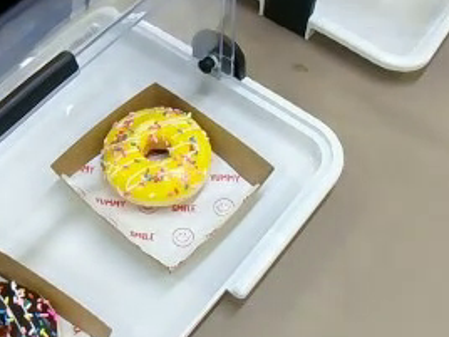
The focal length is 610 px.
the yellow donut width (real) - 4 inches
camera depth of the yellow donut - 19 inches
